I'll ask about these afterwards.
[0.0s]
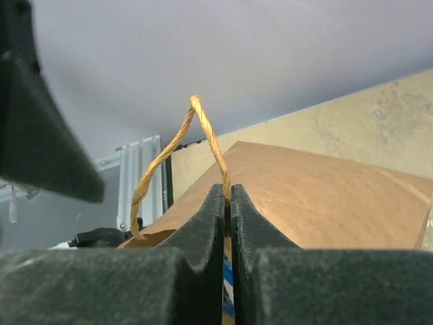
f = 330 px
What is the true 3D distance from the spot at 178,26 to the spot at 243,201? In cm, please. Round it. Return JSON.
{"answer_cm": 43}

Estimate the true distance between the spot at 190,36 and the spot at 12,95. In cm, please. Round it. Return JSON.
{"answer_cm": 37}

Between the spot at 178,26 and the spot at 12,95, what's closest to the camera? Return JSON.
{"answer": "spot at 12,95"}

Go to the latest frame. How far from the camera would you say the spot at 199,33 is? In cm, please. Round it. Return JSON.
{"answer_cm": 50}

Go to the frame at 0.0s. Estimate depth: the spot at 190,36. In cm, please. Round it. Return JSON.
{"answer_cm": 50}

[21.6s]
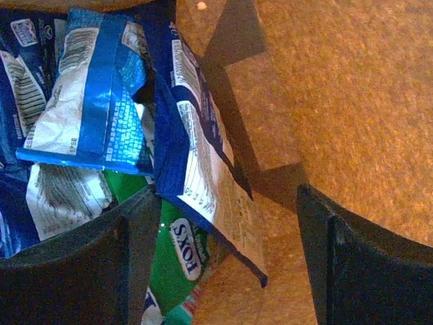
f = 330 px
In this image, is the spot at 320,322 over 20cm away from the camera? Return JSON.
{"answer": false}

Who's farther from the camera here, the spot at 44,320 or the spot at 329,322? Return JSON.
{"answer": "spot at 329,322"}

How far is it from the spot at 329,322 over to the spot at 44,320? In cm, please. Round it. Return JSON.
{"answer_cm": 8}

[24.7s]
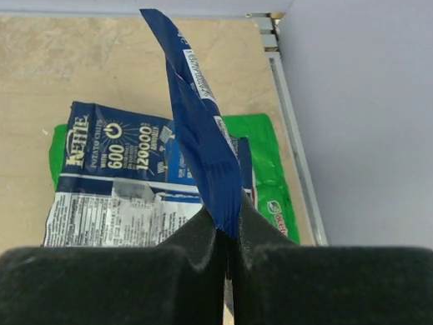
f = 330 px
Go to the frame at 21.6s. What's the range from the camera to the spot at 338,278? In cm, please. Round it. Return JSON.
{"answer_cm": 9}

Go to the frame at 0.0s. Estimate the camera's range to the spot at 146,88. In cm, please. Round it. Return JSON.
{"answer_cm": 57}

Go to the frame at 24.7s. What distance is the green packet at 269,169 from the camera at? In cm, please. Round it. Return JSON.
{"answer_cm": 41}

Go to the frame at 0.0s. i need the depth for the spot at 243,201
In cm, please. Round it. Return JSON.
{"answer_cm": 12}

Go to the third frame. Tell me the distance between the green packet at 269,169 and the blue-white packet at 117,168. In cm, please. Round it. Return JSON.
{"answer_cm": 18}

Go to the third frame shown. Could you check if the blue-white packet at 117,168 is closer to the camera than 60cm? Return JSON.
{"answer": true}

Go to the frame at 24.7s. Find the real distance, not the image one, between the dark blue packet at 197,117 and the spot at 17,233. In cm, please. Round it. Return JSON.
{"answer_cm": 29}

